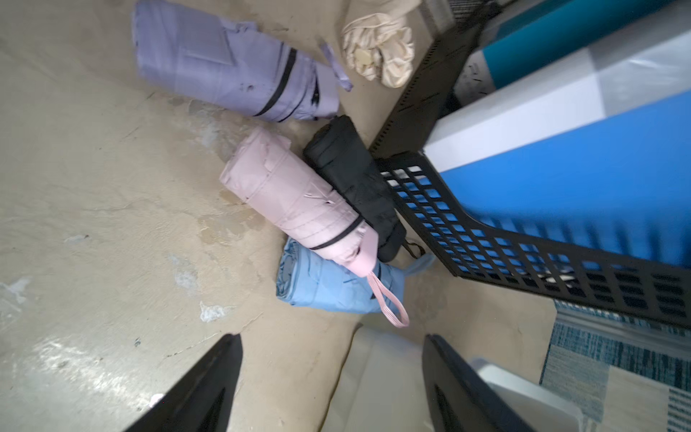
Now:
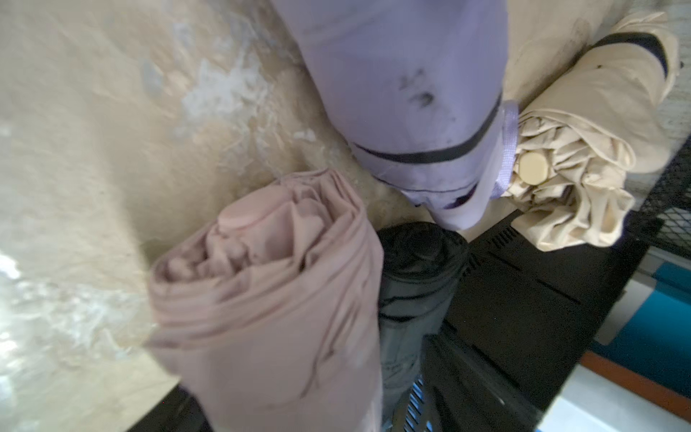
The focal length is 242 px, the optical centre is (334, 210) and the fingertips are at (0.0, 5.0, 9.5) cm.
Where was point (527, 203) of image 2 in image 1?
[379, 71]
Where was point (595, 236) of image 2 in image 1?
[401, 60]
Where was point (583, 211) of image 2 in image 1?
[387, 54]
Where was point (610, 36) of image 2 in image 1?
out of view
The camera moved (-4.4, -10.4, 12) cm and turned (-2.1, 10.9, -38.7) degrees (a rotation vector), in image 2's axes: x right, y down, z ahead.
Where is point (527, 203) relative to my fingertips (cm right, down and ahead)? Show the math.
In image 1: (379, 71)
Lens distortion: small, but non-square pixels can throw off triangulation
Depth ≈ 16.9 cm
Right of the camera ≈ 13.6 cm
Down from the camera ≈ -0.4 cm
Offset = (right, down, depth) - fingertips = (13.6, -0.4, 16.9) - (0.0, 5.0, 9.5) = (13.6, -5.4, 7.4) cm
Would the fingertips close on that exact spot? no
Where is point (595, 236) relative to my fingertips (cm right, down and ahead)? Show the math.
In image 1: (401, 60)
Lens distortion: small
With the camera's turn undone = (401, 60) rotated by (2.1, -10.9, 38.7) degrees = (434, 116)
Disparity in x = 434 - 595 = -161 px
Pixels from centre = 434 - 334 = 100 px
Depth = (focal length * move right - pixels from centre * move ahead) / disparity = (242 * (-4.4) - 100 * 12) / (-161) = (-1064.8 - 1200) / (-161) = -2264.8 / (-161) = 14.1 cm
Right of the camera = (x - centre x) * depth / focal length = (595 - 334) * 14.1 / 242 = 15.2 cm
Down from the camera = (y - centre y) * depth / focal length = (236 - 210) * 14.1 / 242 = 1.5 cm
Offset = (right, down, depth) - fingertips = (15.2, 1.5, 14.1) - (0.0, 5.0, 9.5) = (15.2, -3.5, 4.6) cm
Would the fingertips close on that exact spot? no
